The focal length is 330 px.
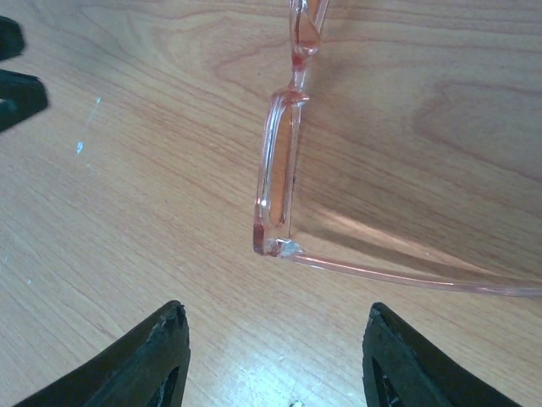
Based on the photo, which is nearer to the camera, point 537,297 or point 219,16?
point 537,297

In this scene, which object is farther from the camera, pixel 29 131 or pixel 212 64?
pixel 29 131

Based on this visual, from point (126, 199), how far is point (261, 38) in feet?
0.398

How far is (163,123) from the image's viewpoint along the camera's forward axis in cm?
19.2

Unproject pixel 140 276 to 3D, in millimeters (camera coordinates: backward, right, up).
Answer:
(-193, -76, -44)

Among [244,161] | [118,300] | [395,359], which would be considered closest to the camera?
[395,359]

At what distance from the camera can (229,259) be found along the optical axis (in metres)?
0.168

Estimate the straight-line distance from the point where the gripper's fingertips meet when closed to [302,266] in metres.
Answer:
0.057

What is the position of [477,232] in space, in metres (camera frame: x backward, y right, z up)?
(-0.122, 0.077, -0.011)

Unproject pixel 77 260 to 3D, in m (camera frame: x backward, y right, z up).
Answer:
(-0.219, -0.129, -0.039)

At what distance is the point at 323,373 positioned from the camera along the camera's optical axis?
0.472 ft

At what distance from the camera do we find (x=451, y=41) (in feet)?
0.422

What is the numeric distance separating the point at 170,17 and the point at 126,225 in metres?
0.127

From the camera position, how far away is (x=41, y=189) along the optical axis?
241 mm

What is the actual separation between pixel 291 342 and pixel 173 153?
11.8cm

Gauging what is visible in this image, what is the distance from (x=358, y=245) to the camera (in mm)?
141

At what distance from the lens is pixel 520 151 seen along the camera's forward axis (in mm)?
117

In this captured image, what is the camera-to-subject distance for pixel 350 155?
0.472ft

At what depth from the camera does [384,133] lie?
138 mm

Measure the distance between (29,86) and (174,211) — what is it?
8.8 cm

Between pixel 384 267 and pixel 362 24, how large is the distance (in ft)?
0.346

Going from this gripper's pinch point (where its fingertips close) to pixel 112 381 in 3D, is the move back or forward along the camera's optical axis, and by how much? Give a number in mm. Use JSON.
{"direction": "back", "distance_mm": 40}

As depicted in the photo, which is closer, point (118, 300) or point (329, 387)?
point (329, 387)

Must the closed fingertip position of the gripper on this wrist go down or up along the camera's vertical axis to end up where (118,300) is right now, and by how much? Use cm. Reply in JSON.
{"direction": "down", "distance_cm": 2.7}

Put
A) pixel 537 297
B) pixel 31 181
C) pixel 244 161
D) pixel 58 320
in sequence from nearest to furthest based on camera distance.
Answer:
pixel 537 297, pixel 244 161, pixel 58 320, pixel 31 181

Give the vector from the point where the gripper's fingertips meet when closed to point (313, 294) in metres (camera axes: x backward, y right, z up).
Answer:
(-0.052, 0.018, -0.009)

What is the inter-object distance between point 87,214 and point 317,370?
171mm
